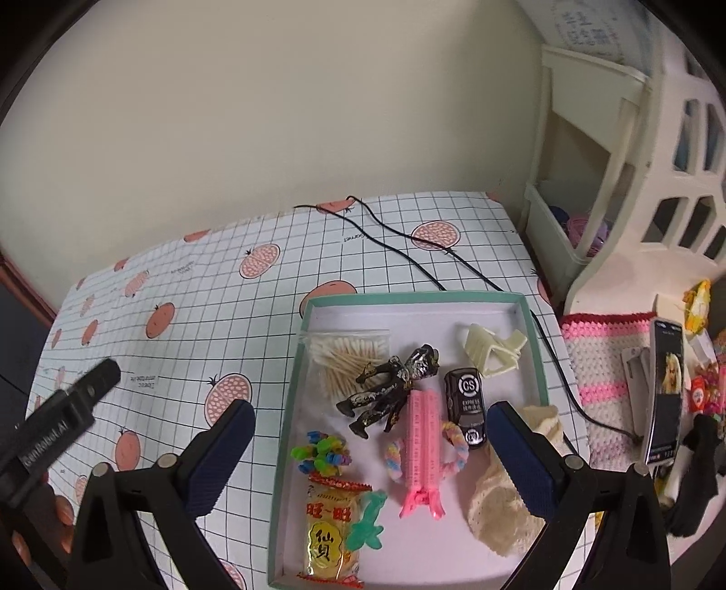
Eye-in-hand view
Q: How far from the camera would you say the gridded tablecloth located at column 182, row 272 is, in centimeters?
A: 40.8 centimeters
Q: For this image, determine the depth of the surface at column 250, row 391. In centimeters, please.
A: 27.3 centimeters
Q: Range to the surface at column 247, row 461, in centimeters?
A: 23.1 centimeters
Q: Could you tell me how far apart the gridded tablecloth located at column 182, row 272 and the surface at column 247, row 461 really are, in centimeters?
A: 35.3 centimeters
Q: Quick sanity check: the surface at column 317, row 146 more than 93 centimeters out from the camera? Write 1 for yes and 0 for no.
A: 0
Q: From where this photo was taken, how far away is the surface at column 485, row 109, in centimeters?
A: 32.1 centimeters
